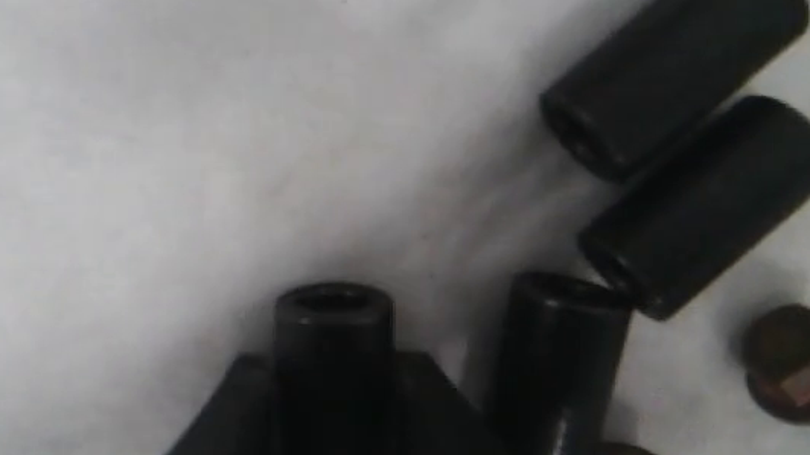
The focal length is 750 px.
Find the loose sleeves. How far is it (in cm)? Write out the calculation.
Location: (673, 64)
Endpoints: (637, 13), (717, 107)
Size in the image = √((717 - 637)² + (107 - 13)²) = 123 px
Actual size ≈ 1.7 cm
Depth = focal length × actual size / size in the image = 750 × 1.7 / 123 = 10.4 cm
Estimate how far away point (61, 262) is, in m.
0.118
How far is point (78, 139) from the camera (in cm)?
11.4
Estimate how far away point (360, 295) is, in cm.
11.3
